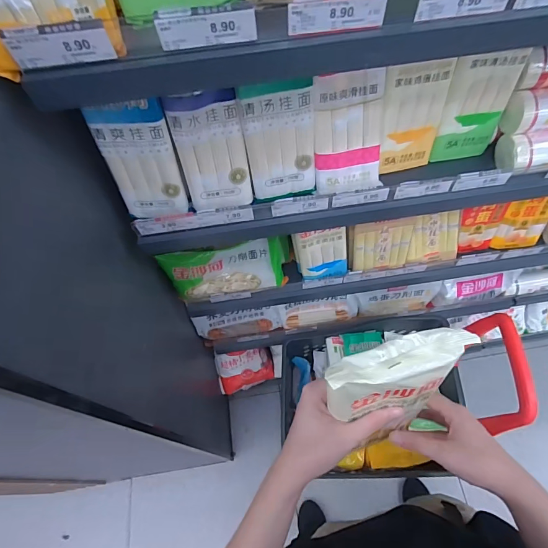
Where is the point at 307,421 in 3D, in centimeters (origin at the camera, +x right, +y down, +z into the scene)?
(3.3, 14.7, 36.5)

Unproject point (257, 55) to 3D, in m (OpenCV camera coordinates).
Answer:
(-0.021, -0.289, 0.515)

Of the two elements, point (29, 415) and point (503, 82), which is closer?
point (503, 82)

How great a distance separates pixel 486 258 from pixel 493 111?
0.403 metres

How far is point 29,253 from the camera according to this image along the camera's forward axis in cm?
45.1

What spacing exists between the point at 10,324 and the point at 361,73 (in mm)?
559

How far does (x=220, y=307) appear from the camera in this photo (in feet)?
3.650

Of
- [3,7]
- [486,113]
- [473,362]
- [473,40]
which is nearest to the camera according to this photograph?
[3,7]

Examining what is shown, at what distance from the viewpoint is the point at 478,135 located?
694 millimetres

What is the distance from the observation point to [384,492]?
4.477 ft

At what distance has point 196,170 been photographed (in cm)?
64.1

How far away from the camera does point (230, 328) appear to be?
116.8 cm

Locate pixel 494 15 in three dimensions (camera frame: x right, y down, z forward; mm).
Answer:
(248, -289, 423)

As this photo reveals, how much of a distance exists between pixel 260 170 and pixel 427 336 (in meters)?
0.453

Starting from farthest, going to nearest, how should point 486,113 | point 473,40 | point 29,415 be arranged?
point 29,415 > point 486,113 > point 473,40

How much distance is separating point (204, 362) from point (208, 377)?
3.09 inches

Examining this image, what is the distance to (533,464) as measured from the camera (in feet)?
5.230

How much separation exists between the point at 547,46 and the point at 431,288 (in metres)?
0.650

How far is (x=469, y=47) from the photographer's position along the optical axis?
0.569 metres

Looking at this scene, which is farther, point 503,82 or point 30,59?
point 503,82

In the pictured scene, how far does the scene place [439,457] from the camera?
1.327 feet

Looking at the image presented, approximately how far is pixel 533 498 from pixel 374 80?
56.7cm

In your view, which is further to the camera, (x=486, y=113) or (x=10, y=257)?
(x=486, y=113)
